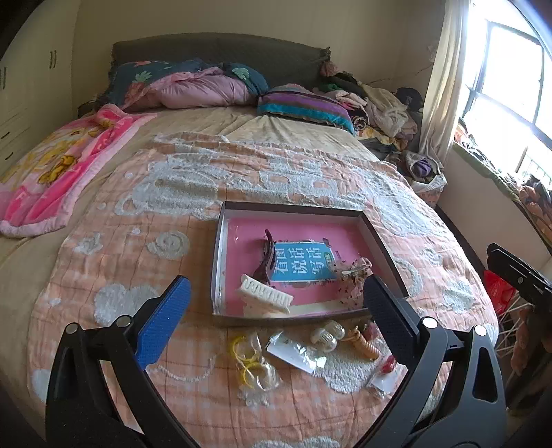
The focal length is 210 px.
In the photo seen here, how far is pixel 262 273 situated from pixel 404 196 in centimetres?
61.0

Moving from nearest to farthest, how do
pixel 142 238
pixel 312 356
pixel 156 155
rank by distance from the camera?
pixel 312 356, pixel 142 238, pixel 156 155

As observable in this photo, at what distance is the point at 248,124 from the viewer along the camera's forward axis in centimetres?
90.1

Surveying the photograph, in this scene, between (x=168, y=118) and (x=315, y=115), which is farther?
(x=315, y=115)

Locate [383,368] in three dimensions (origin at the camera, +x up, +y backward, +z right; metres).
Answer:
(-0.208, -0.214, 0.151)

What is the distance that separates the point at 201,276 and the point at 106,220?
25.3 centimetres

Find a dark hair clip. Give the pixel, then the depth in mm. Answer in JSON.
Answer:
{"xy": [267, 256], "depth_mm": 318}

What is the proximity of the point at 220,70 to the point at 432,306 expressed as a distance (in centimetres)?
148.5

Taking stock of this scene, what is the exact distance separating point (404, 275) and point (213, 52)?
206.2 centimetres

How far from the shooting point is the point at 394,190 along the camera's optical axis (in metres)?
0.661

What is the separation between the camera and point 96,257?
0.267 meters

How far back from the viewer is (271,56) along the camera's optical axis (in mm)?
1510

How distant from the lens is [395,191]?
2.175 ft

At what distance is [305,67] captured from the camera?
1.608 meters

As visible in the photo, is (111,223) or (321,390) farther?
(111,223)

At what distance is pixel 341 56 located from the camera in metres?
1.630

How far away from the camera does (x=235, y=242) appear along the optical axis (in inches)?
14.31

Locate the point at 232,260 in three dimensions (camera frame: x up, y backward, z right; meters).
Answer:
(-0.065, -0.335, -0.069)
